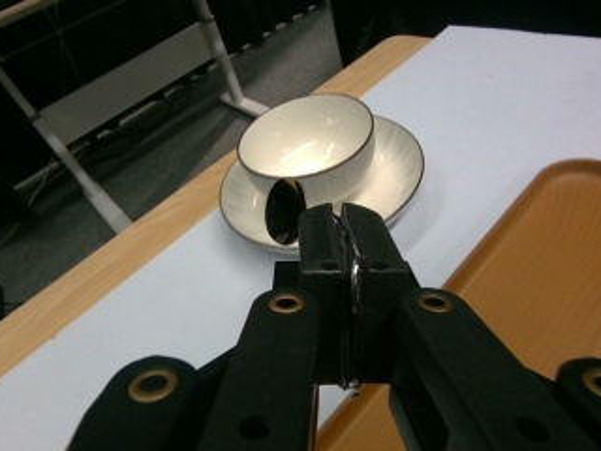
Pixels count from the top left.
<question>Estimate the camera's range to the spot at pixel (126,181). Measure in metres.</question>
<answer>1.749 m.</answer>
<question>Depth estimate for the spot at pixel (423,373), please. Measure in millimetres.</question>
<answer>66 mm.</answer>
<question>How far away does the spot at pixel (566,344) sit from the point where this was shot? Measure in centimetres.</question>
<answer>23.7 cm.</answer>
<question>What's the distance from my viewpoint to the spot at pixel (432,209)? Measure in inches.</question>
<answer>13.4 in.</answer>
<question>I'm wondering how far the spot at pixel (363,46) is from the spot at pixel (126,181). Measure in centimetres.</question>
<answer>111.4 cm.</answer>
